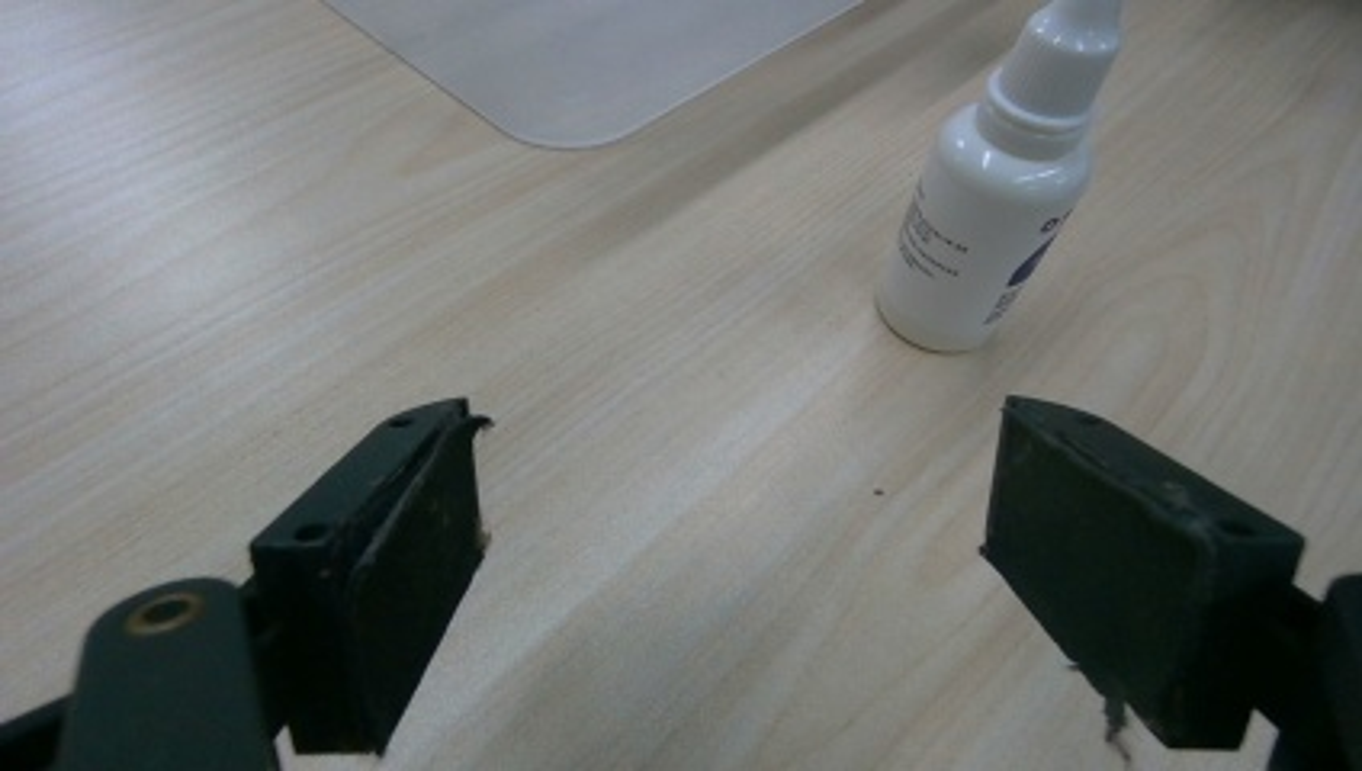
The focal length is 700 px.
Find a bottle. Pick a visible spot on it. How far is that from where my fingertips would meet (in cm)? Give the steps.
Where the fingertips would meet: at (740, 432), depth ≈ 11.4 cm
Bottle: at (984, 207), depth ≈ 14.2 cm
Forward = object depth - fingertip depth = 14.2 - 11.4 = 2.8 cm
Right of the fingertips ≈ 5.2 cm
Down from the fingertips ≈ -4.4 cm
Distance = √(forward² + right² + down²) = √(2.8² + 5.2² + (-4.4)²) = 7.4 cm
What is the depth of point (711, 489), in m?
0.15
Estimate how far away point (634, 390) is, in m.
0.17
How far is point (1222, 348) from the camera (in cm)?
18.1
